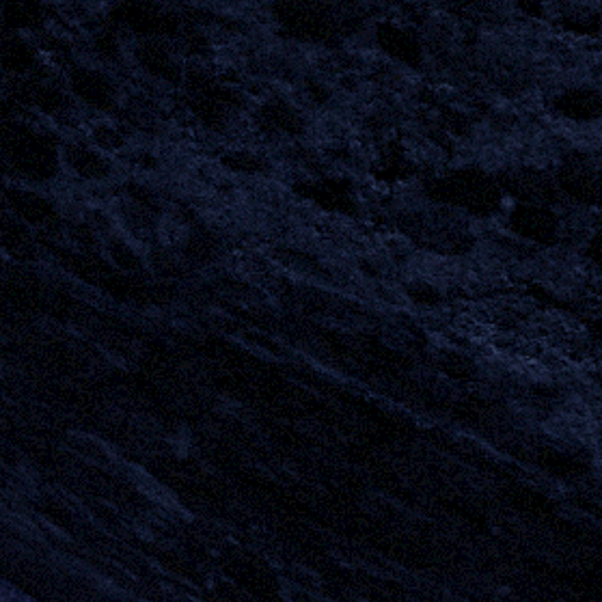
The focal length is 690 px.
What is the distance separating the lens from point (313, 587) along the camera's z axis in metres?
3.06

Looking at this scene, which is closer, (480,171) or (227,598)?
(480,171)

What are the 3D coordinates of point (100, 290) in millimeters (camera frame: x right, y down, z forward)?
(-758, -55, 2589)

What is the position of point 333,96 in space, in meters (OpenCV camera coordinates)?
(0.09, -0.57, 1.84)

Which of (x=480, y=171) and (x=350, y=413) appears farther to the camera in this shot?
(x=350, y=413)

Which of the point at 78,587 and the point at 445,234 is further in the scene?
the point at 78,587

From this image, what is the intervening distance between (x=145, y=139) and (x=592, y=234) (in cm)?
132

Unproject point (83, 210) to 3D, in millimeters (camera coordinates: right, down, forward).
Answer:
(-783, -331, 2405)

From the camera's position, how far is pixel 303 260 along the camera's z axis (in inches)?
86.0

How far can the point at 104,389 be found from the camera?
289 cm

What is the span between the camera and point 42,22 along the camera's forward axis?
203 centimetres

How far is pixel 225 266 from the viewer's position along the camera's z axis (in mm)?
2311

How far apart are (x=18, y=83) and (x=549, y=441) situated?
2027mm

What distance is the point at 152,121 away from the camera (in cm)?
209

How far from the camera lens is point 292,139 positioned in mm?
1962

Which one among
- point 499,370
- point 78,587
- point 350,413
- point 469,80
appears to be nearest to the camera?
point 469,80

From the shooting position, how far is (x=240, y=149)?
2041 mm

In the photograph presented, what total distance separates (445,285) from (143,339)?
1.18 metres

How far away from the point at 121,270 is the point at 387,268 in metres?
0.99

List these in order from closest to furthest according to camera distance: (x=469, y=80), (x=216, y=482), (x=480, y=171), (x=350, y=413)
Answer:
1. (x=469, y=80)
2. (x=480, y=171)
3. (x=350, y=413)
4. (x=216, y=482)

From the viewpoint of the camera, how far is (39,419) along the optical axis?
3.17m

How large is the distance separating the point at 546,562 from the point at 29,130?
7.32 feet

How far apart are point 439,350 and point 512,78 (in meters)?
0.87
